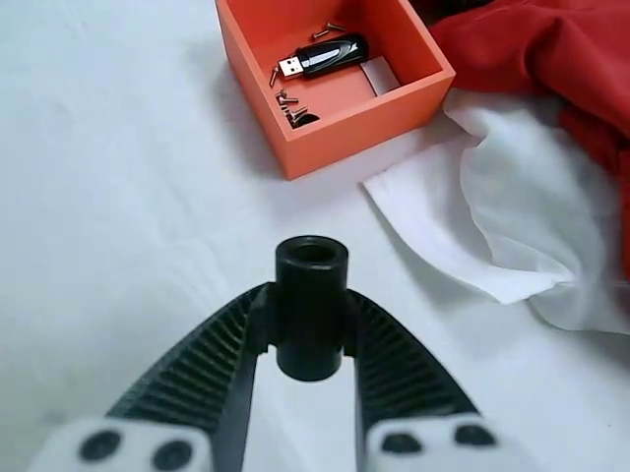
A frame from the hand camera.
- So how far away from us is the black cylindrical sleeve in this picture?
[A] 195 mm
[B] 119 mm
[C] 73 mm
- [B] 119 mm
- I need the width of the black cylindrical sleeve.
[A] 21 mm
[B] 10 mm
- [A] 21 mm
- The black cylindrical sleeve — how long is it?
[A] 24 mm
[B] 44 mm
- [B] 44 mm
